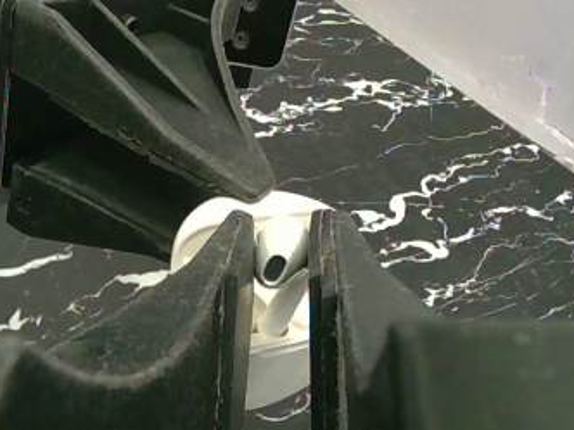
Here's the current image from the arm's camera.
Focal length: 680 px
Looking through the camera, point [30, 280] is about 38 centimetres away.
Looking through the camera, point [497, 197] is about 51 centimetres away.
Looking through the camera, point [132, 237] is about 19 centimetres away.
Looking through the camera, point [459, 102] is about 61 centimetres away.
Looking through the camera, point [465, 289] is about 43 centimetres away.
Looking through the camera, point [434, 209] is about 48 centimetres away.
